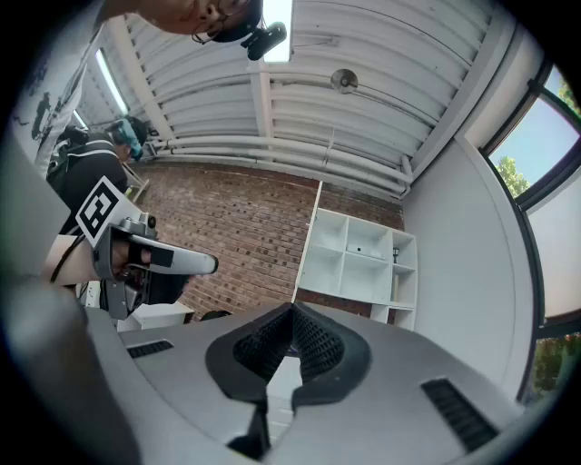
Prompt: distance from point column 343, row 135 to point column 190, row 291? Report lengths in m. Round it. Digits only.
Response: 2.6

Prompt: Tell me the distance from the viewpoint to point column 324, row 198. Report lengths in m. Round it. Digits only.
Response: 1.7

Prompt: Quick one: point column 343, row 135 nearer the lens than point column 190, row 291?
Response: no

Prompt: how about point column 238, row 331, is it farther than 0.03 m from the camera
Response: yes

